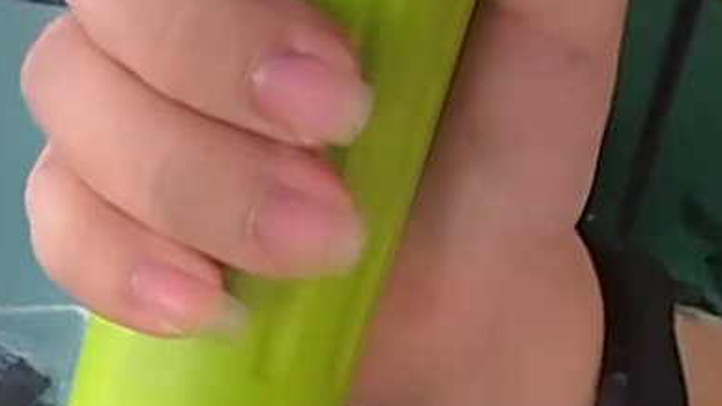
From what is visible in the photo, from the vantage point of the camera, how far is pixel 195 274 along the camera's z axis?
139 millimetres

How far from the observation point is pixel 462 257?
18.1cm

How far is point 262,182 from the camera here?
0.446ft

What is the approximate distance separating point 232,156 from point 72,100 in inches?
0.98

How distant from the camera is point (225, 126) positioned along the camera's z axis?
0.14 meters

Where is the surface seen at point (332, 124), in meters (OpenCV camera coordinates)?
(-0.004, -0.009, 0.136)

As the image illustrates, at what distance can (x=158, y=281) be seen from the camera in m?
0.14

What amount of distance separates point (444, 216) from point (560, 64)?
29 millimetres

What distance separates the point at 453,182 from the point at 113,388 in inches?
2.40

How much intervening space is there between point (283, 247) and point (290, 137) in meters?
0.01

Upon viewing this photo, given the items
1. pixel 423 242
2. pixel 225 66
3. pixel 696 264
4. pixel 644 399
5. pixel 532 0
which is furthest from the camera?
pixel 696 264

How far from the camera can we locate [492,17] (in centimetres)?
16.6

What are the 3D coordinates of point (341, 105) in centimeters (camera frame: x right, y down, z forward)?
(-0.2, -1.2, 13.5)

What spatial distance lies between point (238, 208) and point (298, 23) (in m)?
0.02

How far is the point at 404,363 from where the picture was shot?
0.19 metres

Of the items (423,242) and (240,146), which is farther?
(423,242)

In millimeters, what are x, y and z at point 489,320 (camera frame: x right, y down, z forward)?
(21, 20, 192)

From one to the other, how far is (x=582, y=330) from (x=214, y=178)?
100mm

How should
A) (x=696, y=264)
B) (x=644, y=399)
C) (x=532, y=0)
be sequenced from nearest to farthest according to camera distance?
(x=532, y=0) → (x=644, y=399) → (x=696, y=264)

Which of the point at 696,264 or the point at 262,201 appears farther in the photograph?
the point at 696,264

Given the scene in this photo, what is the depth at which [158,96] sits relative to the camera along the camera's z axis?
13.8cm

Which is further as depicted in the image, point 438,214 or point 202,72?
point 438,214

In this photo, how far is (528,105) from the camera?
0.17m
